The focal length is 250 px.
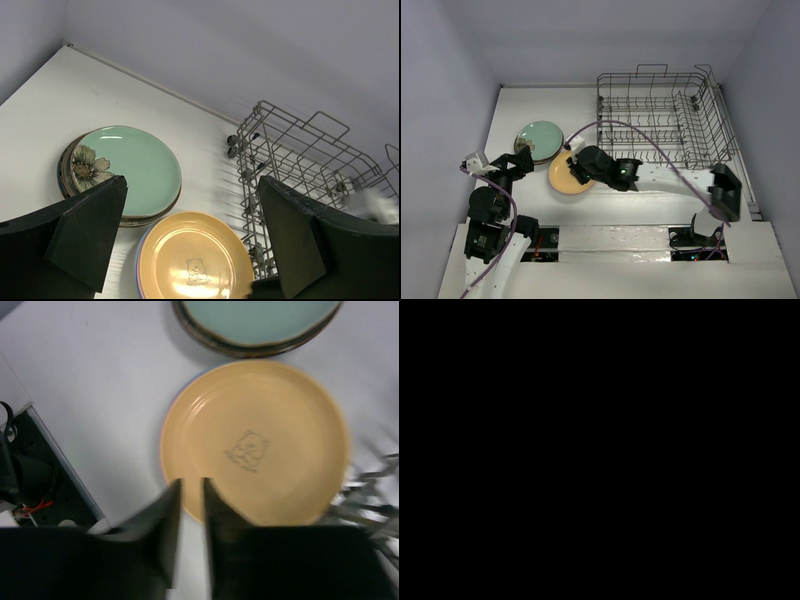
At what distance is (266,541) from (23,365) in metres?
0.461

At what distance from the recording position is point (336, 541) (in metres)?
0.032

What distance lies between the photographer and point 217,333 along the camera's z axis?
0.287 m

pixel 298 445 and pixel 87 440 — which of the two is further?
pixel 87 440

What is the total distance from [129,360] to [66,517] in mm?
232

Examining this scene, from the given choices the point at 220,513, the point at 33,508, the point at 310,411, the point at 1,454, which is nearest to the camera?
the point at 220,513

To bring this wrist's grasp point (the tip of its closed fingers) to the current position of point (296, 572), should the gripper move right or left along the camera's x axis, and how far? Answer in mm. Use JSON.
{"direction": "right", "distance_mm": 17}

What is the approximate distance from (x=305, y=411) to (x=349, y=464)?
0.085 metres

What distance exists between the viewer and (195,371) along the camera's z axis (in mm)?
332

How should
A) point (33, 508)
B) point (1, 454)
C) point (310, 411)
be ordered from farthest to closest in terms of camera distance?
point (33, 508), point (310, 411), point (1, 454)

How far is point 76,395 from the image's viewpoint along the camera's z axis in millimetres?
352

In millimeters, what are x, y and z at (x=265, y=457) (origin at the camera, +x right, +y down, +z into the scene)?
(77, 6, 293)

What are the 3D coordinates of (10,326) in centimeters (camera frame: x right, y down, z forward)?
(-29.7, -19.8, 38.2)

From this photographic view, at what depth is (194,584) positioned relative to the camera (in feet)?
0.967

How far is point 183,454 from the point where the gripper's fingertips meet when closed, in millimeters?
148

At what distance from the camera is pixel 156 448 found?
324 mm

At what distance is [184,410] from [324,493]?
0.179 meters

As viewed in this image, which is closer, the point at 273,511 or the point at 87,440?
the point at 273,511

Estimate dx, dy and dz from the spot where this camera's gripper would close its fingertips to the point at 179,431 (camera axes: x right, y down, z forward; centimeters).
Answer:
(-1.9, -4.5, 14.4)

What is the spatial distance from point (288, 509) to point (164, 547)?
0.224 m

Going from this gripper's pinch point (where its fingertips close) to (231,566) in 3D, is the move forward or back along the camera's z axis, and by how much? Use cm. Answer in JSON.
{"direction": "back", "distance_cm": 11.8}

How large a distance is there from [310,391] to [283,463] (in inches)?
3.42

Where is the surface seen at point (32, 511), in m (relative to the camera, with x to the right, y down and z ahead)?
(-0.226, 0.079, 0.328)

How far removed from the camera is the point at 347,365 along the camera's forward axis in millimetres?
306

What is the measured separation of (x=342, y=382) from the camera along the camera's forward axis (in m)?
0.304

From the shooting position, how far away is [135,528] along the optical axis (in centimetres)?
7.7

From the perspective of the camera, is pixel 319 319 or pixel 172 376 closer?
pixel 319 319
